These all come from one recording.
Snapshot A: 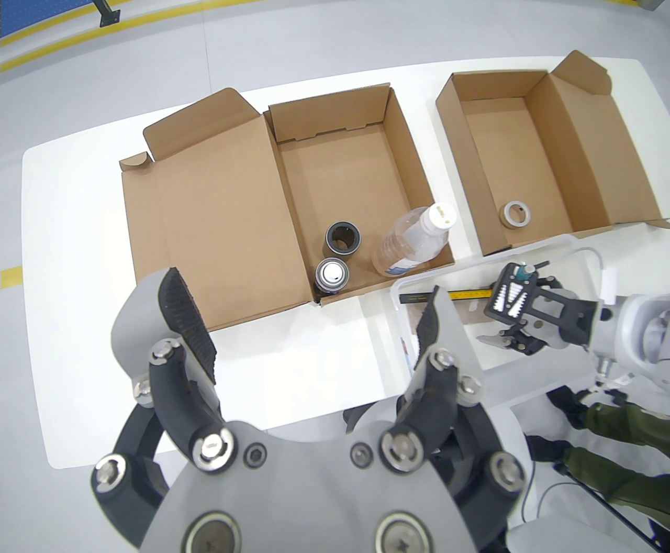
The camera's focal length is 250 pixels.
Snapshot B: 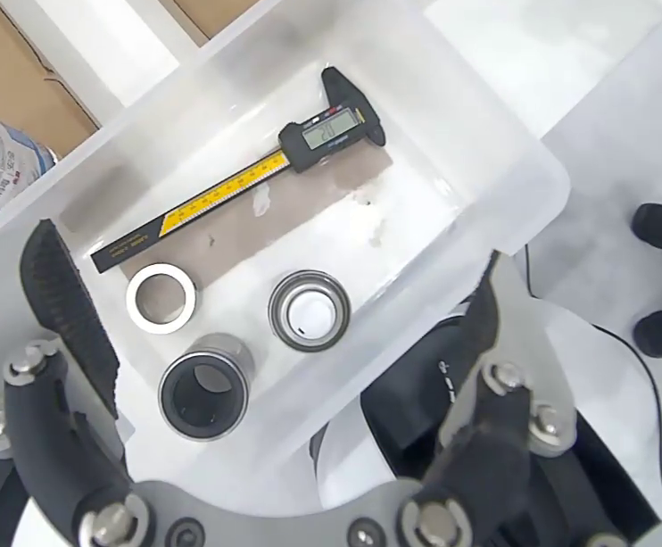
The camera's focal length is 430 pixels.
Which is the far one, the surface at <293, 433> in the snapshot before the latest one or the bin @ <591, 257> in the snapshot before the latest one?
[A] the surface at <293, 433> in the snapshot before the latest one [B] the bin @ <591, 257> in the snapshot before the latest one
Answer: A
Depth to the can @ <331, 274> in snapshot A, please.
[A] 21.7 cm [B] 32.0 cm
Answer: B
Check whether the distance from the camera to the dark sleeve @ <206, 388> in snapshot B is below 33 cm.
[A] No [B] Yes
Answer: B
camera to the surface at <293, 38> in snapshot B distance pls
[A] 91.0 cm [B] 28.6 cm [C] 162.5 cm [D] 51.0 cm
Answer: B
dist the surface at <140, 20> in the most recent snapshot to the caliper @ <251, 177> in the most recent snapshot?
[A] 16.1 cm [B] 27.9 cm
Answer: A
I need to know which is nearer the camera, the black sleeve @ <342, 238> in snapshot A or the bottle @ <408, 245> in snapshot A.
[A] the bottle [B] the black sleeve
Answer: A
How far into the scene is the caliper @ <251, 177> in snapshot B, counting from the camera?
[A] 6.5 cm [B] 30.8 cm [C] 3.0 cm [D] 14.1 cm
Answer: B
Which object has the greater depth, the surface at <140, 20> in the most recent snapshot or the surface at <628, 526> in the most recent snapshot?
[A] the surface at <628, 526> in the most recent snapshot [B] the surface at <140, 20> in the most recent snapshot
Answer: A
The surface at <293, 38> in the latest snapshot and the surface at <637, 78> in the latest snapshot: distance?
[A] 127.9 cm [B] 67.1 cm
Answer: A
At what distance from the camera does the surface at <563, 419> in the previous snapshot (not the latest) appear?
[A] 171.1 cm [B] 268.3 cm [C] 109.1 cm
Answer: C
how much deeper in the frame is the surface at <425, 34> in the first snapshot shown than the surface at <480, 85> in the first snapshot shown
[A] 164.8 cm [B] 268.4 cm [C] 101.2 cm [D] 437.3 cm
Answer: C
